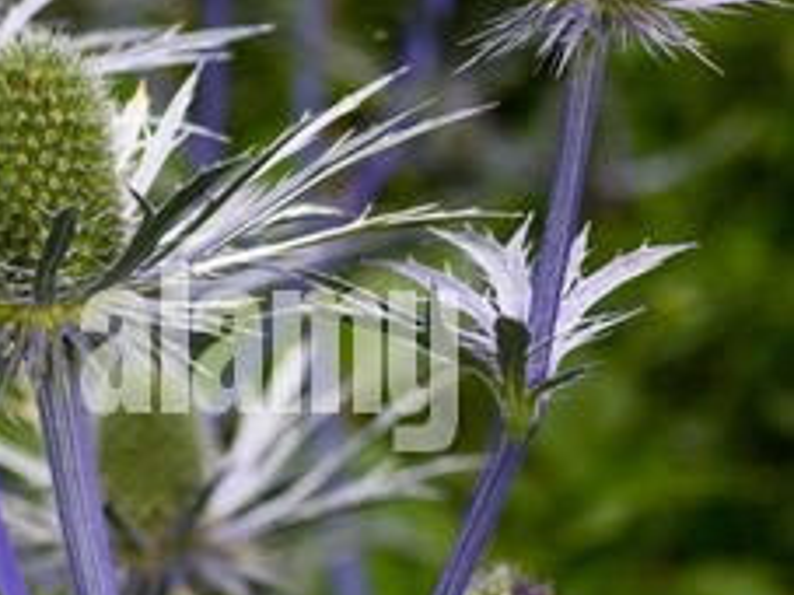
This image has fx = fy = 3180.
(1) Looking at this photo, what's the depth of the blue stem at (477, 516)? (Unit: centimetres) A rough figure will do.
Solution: 35 cm
